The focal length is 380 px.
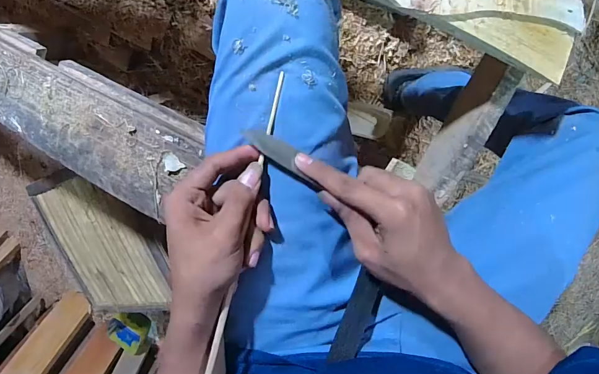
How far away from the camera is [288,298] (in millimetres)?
336

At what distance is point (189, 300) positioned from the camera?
0.284 meters

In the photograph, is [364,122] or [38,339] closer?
[364,122]

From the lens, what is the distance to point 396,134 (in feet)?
2.868

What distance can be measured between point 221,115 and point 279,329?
0.209 meters

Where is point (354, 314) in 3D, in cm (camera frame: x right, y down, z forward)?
(5.2, 12.1, 34.4)

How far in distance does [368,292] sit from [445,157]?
0.871ft

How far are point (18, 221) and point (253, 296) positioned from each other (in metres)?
1.357

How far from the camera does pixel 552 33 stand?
0.346 m

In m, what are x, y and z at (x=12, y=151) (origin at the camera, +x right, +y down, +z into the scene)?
(-1.071, -0.112, 1.124)

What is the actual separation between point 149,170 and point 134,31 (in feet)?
1.630

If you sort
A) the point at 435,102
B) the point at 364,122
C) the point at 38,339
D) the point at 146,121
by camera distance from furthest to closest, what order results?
1. the point at 38,339
2. the point at 364,122
3. the point at 435,102
4. the point at 146,121

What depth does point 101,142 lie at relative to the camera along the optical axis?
0.477m

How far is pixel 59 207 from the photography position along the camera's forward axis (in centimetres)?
81.4

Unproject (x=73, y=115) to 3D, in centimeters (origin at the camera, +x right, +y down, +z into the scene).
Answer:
(-32.4, -9.7, 47.0)

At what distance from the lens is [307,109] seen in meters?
0.318

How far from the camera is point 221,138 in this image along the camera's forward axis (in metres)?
0.333

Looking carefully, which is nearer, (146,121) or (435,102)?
(146,121)

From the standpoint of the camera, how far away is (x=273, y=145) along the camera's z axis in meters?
0.311

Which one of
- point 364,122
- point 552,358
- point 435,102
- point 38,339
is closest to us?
point 552,358

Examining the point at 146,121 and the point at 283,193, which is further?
the point at 146,121

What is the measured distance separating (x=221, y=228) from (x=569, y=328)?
5.274 feet

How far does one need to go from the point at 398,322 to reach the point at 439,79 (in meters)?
0.590
